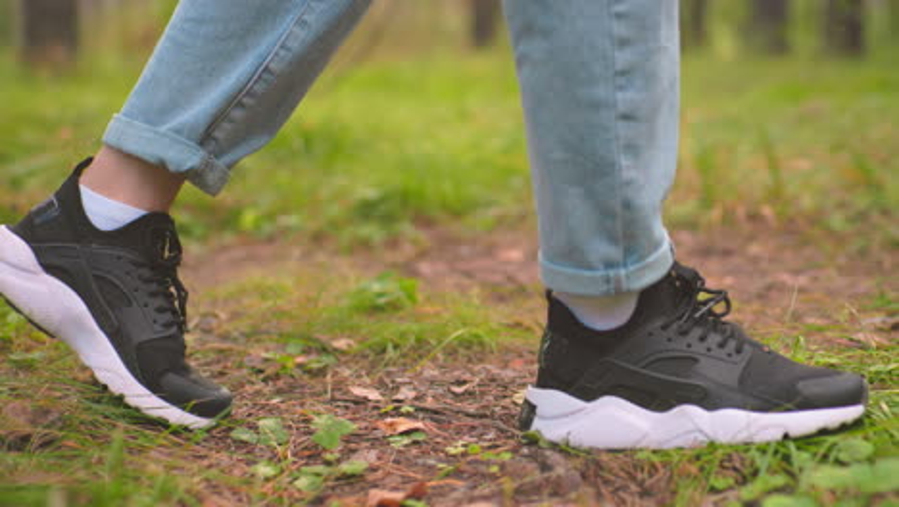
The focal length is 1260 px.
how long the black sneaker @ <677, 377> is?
27.1 cm

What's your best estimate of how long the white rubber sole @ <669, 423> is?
26.1 cm

